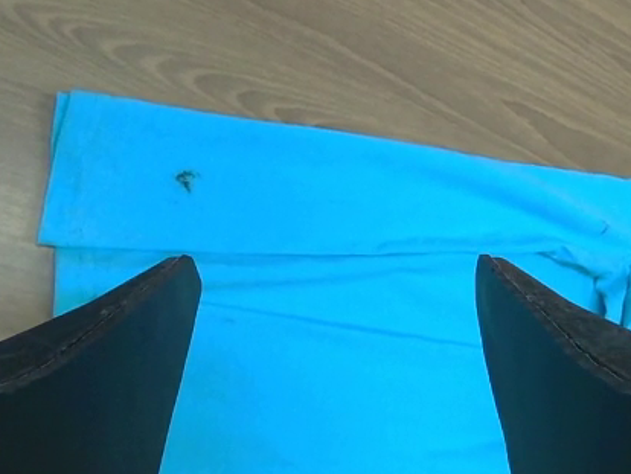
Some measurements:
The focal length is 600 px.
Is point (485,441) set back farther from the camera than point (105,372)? yes
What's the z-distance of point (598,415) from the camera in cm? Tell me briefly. Somewhere near 7.6 centimeters.
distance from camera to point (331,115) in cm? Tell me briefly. Around 37.4 centimeters.
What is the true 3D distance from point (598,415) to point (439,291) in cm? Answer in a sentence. The distance is about 32.4 centimeters.
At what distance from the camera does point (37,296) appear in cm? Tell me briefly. Estimated at 30.1 centimeters.
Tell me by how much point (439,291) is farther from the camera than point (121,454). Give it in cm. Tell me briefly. About 28.7 centimeters.
